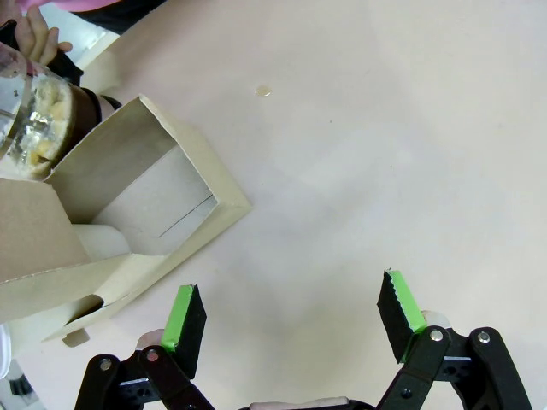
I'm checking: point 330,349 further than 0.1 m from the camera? Yes.
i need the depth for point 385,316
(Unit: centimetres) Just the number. 12.5
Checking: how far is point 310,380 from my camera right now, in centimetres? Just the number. 23.1
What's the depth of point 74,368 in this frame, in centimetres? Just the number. 26.7
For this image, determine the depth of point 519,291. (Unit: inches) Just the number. 8.2
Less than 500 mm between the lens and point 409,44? Yes.
